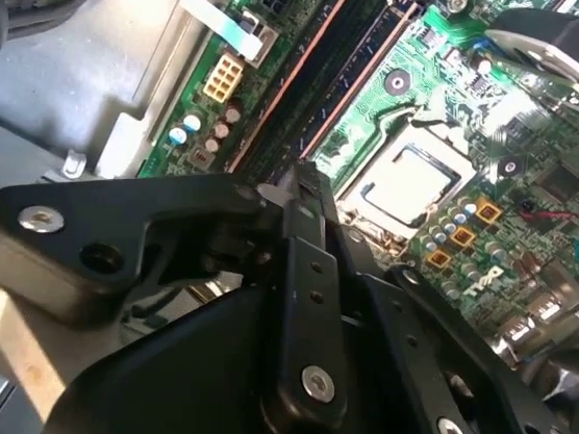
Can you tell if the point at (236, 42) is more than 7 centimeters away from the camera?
Yes
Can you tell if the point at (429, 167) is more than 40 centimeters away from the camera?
No
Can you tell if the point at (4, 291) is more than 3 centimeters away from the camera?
Yes
